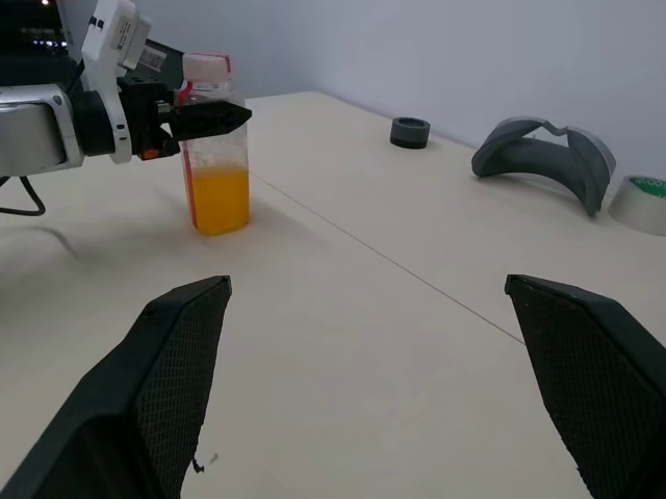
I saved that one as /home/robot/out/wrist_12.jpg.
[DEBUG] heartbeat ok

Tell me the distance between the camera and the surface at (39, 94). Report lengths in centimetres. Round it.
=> 28
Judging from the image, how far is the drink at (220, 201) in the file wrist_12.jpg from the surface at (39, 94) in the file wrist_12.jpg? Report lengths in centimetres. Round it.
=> 16
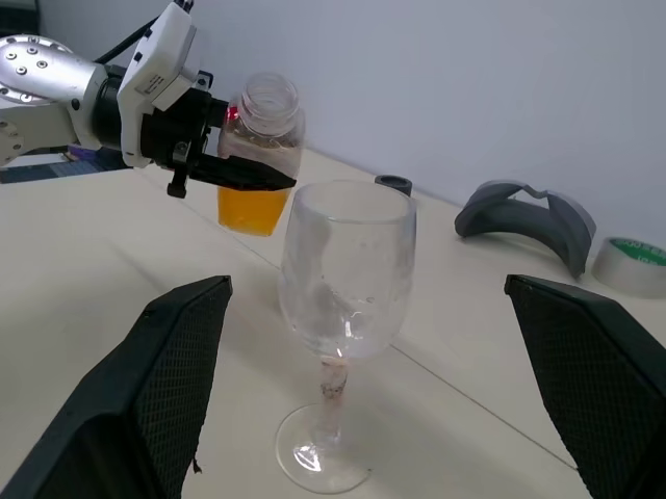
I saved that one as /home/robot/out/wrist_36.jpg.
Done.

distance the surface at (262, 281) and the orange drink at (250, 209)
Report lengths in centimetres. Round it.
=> 13
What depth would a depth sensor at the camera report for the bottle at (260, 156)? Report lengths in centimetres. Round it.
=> 29
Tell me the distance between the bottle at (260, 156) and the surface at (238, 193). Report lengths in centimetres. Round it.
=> 4
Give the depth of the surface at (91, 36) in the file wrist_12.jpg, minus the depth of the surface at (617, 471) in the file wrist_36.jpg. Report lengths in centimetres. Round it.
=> 22
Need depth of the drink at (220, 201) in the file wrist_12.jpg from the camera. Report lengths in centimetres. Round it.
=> 39
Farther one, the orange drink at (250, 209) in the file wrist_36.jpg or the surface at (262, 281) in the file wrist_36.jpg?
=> surface at (262, 281) in the file wrist_36.jpg
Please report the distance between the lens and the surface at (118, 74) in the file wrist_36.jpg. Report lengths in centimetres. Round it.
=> 28
